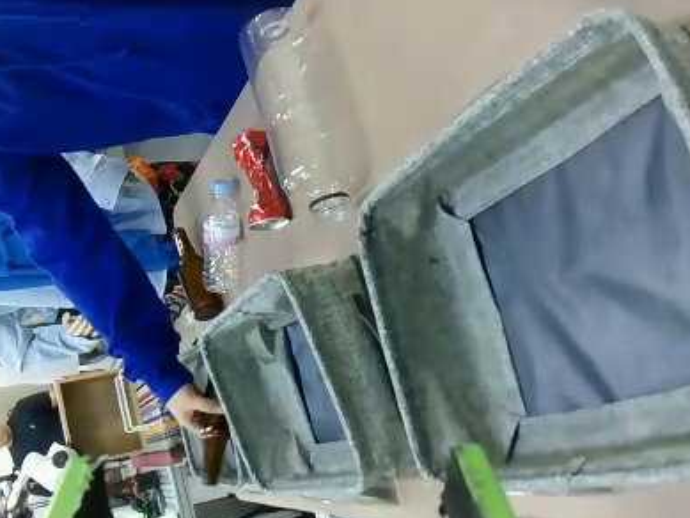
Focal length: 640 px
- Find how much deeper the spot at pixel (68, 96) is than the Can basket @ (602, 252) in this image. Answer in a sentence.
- I'd say 16.3 in.
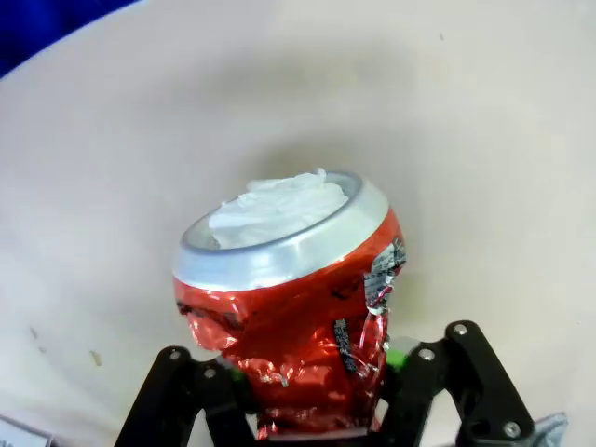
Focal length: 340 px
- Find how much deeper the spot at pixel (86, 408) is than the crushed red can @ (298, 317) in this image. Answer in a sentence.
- I'd say 4.4 in.
